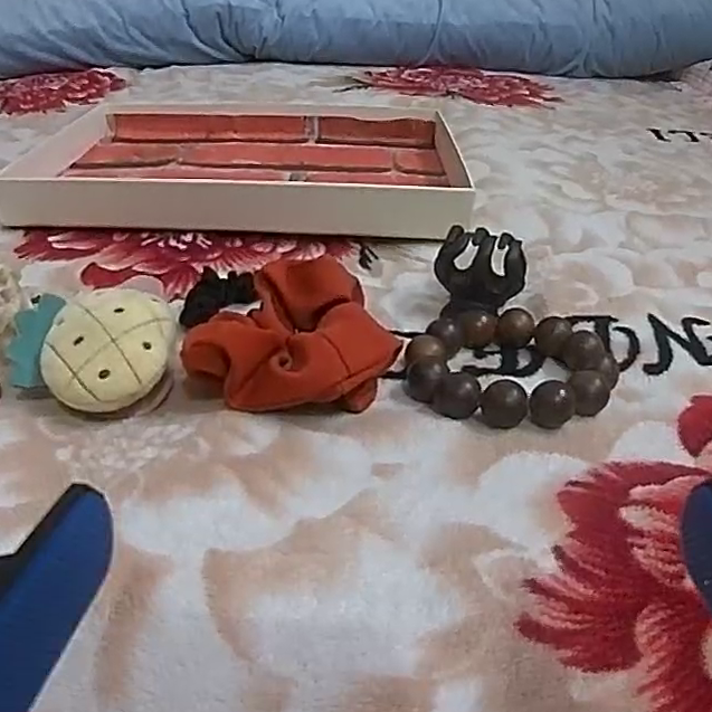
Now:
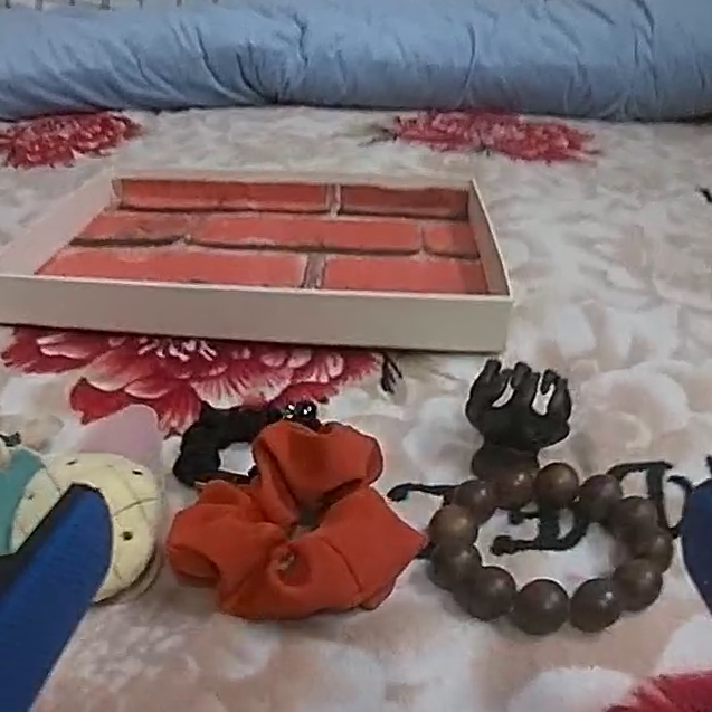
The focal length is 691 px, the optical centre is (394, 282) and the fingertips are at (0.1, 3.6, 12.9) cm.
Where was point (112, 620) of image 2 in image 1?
[129, 427]
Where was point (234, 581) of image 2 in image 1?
[241, 374]
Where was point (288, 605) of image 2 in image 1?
[287, 391]
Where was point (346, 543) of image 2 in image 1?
[338, 338]
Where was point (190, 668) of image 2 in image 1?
[202, 448]
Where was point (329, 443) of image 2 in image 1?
[320, 270]
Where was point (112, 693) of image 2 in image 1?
[133, 472]
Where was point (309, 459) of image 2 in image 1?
[303, 283]
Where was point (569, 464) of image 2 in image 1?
[526, 310]
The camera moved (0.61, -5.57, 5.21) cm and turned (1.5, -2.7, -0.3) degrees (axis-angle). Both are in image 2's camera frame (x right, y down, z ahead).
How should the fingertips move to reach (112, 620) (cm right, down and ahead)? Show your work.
In image 1: (129, 427)
Lens distortion: too large to triangulate
Depth ~ 20.4 cm
Right of the camera ~ -9.8 cm
Down from the camera ~ 11.7 cm
From the fingertips = (right, down, depth) - fingertips = (-9.8, 11.7, 20.4) - (0.1, 3.6, 12.9) = (-9.9, 8.1, 7.5) cm
Between the fingers? no
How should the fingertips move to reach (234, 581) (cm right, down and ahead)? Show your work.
In image 1: (241, 374)
Lens distortion: too large to triangulate
Depth ~ 20.3 cm
Right of the camera ~ -5.1 cm
Down from the camera ~ 9.6 cm
From the fingertips = (right, down, depth) - fingertips = (-5.1, 9.6, 20.3) - (0.1, 3.6, 12.9) = (-5.2, 6.0, 7.4) cm
Between the fingers? no
